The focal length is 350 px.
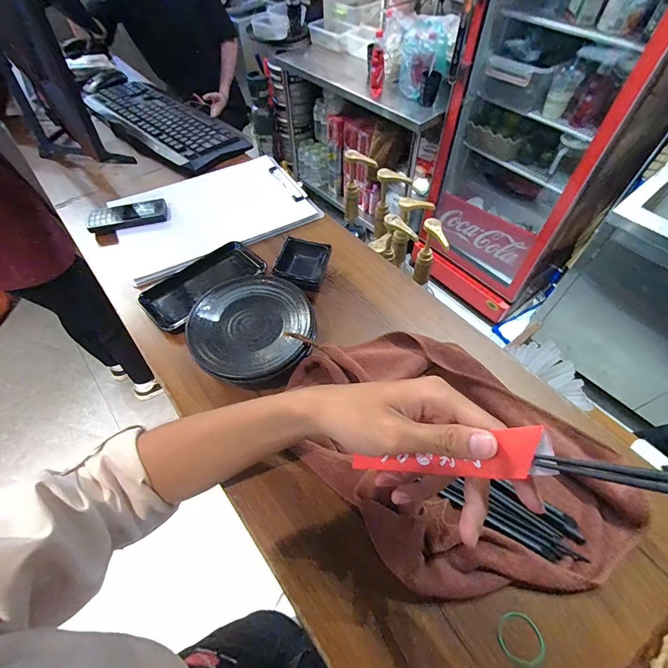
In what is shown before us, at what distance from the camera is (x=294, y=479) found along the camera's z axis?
353 mm

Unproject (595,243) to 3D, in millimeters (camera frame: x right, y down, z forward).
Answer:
(917, -316, 1232)

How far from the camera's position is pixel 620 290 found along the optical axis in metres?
1.27

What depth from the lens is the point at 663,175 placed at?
1.22 metres

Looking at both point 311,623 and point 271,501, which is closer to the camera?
point 311,623

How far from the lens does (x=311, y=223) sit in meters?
0.57

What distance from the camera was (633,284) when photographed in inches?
48.64

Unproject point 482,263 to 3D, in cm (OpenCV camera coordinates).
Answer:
(73.1, -34.7, 173.8)

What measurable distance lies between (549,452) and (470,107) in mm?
1716

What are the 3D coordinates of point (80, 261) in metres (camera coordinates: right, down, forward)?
(-0.772, -0.221, 1.070)

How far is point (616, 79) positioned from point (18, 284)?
1.92 metres

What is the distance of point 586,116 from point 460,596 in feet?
4.97

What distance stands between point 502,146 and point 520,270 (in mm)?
532

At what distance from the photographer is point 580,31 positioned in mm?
1110

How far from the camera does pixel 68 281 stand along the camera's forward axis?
1121 millimetres

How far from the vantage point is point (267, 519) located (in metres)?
0.33

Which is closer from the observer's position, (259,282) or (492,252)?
(259,282)

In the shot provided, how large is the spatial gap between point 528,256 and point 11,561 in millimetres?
1769

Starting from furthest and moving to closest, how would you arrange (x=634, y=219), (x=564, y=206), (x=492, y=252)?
(x=492, y=252), (x=564, y=206), (x=634, y=219)

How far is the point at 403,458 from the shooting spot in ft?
0.88

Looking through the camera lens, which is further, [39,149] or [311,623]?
[39,149]

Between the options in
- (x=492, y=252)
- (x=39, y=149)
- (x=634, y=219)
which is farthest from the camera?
(x=492, y=252)

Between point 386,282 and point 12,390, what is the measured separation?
6.689ft
